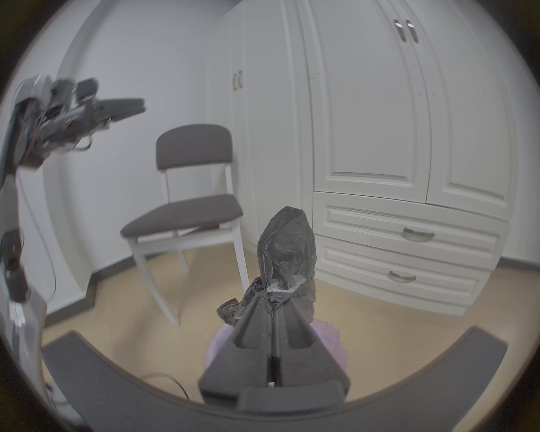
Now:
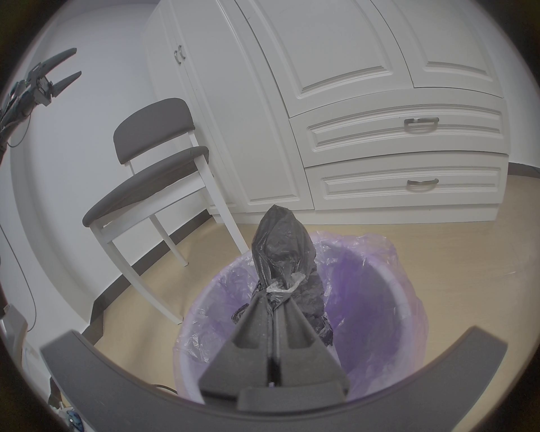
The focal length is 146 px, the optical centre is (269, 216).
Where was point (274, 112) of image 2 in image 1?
[303, 180]
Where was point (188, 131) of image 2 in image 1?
[225, 163]
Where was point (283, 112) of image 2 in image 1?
[311, 185]
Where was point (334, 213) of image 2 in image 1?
[325, 273]
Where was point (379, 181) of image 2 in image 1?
[367, 264]
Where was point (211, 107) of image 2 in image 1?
[252, 148]
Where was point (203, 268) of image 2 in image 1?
[203, 281]
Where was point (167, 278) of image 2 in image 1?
[169, 277]
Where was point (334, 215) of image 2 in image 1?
[325, 275]
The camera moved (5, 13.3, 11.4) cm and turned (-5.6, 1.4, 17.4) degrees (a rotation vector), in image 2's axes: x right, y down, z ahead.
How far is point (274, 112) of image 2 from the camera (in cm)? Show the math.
Match in image 1: (303, 180)
Lens distortion: too large to triangulate
Estimated depth ≈ 44.5 cm
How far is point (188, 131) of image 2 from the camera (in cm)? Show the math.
Match in image 1: (225, 163)
Lens distortion: too large to triangulate
Estimated depth ≈ 54.9 cm
